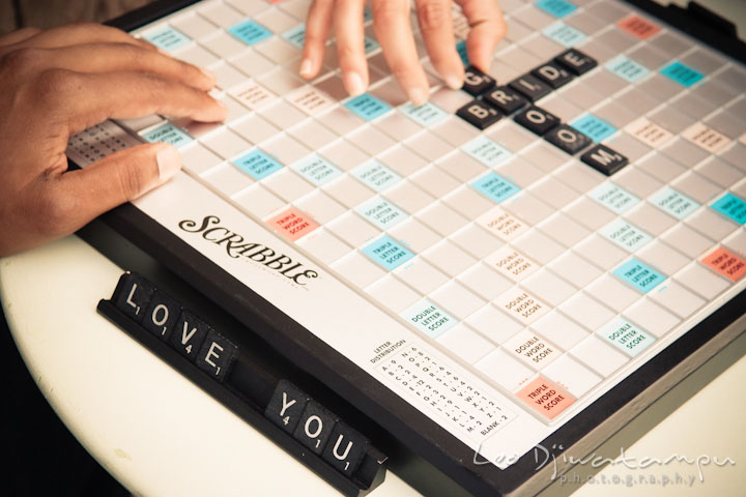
Q1. What's the camera's distance to the black scrabble tile at (345, 448)? (Unit: centimeters)
A1. 57.4 centimeters

Q2. Before I do anything, I need to know how wide the black scrabble tile at (345, 448) is. (Unit: centimeters)
A2. 1.9 centimeters

Q3. Check the length of the light blue square at (626, 337). (Unit: centimeters)
A3. 2.1 centimeters

Q4. What distance separates the light blue square at (626, 337) from the camera? (Unit: centimeters)
A4. 60.5 centimeters

